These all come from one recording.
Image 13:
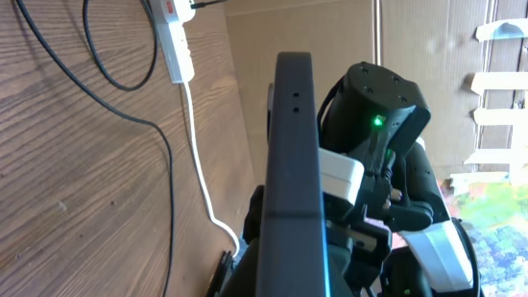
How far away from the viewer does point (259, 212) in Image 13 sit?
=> approx. 23.1 cm
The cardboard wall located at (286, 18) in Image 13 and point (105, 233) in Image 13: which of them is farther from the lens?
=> the cardboard wall located at (286, 18) in Image 13
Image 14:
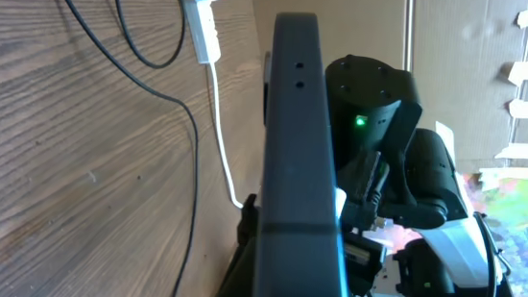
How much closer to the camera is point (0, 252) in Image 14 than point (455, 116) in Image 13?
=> 69.1 cm
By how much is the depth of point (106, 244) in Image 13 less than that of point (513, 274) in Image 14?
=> 71.2 cm
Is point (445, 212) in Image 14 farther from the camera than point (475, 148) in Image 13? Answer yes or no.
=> no
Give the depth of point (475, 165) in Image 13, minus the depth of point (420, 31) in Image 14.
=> 14.6 cm
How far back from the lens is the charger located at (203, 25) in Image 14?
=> approx. 53.5 cm
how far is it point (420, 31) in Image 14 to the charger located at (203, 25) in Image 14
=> approx. 63.2 cm
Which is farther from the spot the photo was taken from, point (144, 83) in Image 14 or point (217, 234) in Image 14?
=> point (217, 234) in Image 14
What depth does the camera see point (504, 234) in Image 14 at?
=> approx. 103.6 cm
